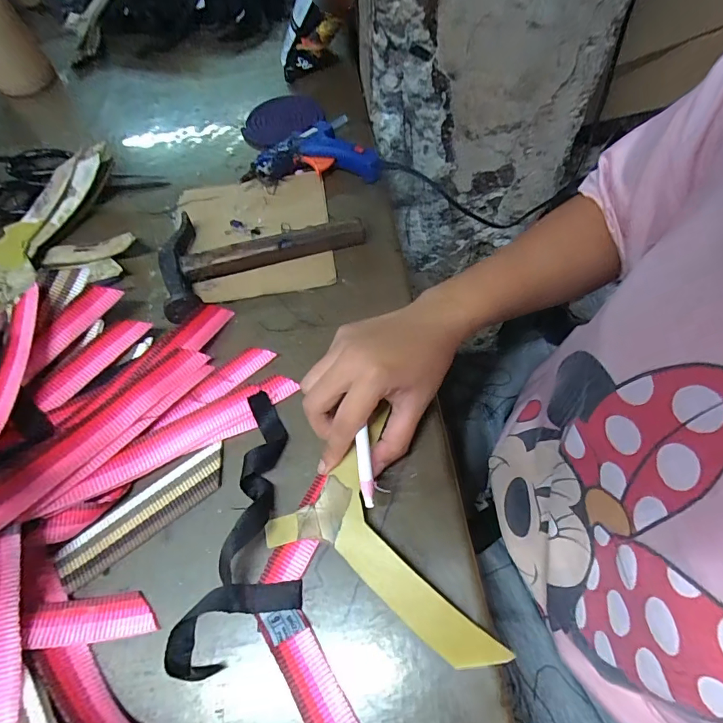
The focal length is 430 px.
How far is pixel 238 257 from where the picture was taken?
0.39 metres

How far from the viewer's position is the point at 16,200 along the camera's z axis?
1.595 ft

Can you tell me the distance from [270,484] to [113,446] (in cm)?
11.8

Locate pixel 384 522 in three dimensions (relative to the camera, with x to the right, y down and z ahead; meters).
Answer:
(0.016, 0.108, 0.289)

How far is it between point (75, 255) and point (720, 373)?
526 mm

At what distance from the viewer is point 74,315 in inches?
13.92

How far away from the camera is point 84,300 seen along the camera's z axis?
1.173 ft

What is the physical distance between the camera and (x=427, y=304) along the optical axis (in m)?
0.32

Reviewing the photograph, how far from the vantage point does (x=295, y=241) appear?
0.40 m

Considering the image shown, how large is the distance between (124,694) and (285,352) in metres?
0.24

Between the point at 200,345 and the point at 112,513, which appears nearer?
the point at 112,513

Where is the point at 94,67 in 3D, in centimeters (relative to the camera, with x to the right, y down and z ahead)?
(-39.9, -43.9, 64.0)

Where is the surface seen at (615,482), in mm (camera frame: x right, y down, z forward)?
(149, 71, 251)

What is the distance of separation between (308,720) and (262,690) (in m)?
0.03

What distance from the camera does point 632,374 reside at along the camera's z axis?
9.09 inches

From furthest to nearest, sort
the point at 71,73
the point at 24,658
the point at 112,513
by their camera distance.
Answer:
the point at 71,73
the point at 112,513
the point at 24,658

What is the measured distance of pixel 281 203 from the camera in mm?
454

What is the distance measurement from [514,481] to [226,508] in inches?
9.53

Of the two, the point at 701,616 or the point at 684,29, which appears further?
the point at 684,29

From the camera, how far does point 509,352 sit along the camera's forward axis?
1.637 feet

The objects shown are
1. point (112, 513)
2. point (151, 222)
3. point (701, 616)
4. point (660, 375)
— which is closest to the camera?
point (701, 616)

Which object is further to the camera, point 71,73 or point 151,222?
point 71,73

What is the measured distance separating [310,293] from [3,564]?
28.1 cm
